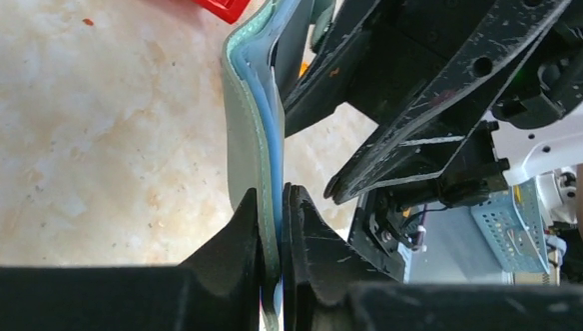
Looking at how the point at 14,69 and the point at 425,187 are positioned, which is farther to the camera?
the point at 425,187

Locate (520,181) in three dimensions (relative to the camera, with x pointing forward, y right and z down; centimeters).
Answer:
(47.4, 24.8, 1.7)

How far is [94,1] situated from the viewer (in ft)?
0.94

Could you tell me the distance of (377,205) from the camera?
0.54m

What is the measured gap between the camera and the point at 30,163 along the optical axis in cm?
22.9

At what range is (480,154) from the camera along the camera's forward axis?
483 mm

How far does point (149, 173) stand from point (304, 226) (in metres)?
0.21

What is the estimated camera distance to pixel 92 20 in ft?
0.93

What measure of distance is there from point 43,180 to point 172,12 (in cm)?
18.0

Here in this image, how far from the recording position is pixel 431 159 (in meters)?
0.22

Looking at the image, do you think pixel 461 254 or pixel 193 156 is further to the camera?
pixel 461 254

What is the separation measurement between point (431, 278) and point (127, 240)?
486 mm

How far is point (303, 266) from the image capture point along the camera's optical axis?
0.08 m

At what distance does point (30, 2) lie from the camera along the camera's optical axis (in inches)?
9.81

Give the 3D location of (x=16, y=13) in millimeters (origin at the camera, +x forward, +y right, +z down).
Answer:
(241, -161, -89)

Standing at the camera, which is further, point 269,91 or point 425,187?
point 425,187

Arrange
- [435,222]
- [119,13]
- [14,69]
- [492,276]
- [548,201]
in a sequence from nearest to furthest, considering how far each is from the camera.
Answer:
[14,69] < [119,13] < [435,222] < [492,276] < [548,201]

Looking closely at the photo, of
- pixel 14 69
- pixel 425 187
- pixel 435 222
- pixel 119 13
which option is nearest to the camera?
pixel 14 69

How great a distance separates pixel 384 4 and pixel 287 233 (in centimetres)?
14.1

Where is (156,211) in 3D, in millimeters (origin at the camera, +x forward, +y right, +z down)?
(288, -91, 31)

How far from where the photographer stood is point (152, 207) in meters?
0.29

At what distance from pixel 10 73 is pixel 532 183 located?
1154 mm

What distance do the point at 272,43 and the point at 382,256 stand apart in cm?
43.1
